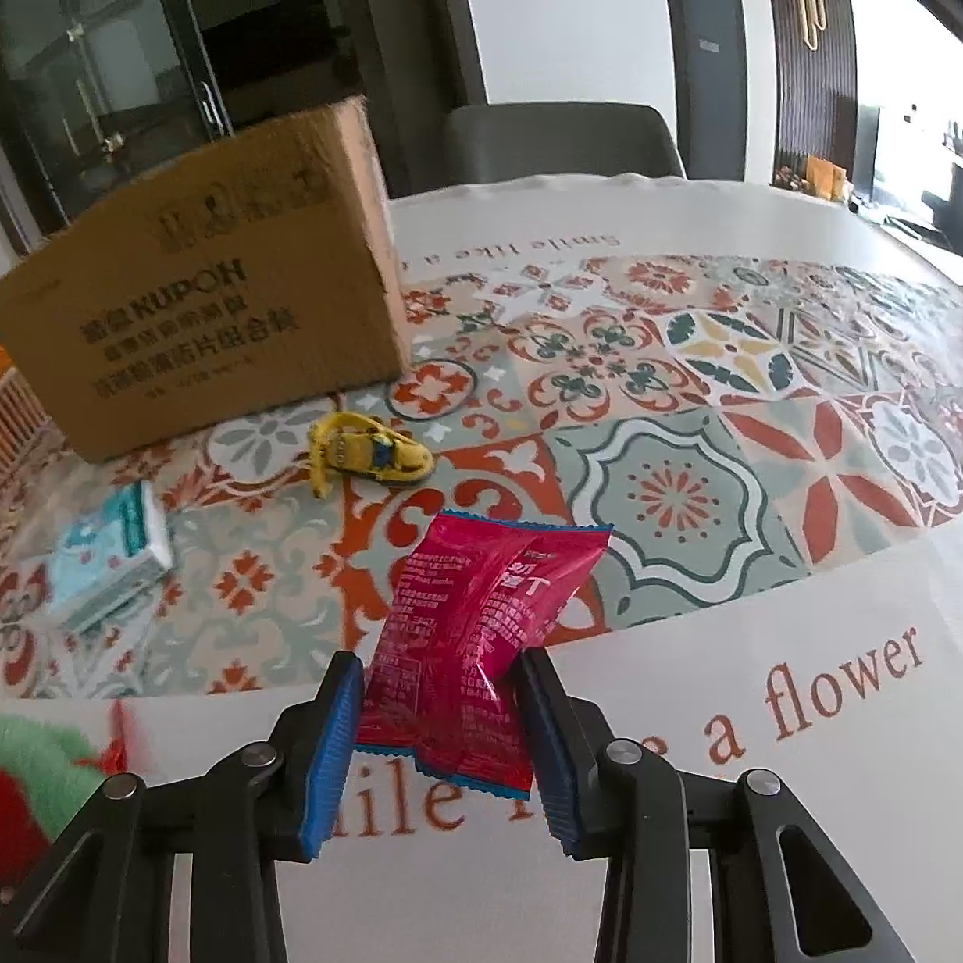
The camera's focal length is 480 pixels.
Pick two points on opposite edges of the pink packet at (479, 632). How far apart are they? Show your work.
Actual size ≈ 7.0 cm
Edge pixels: (433, 777), (515, 522)
Size in the image = √((515 − 433)² + (777 − 522)²) = 268 px
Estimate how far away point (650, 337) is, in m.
0.247
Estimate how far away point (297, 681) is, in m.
0.164
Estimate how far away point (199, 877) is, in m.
0.048
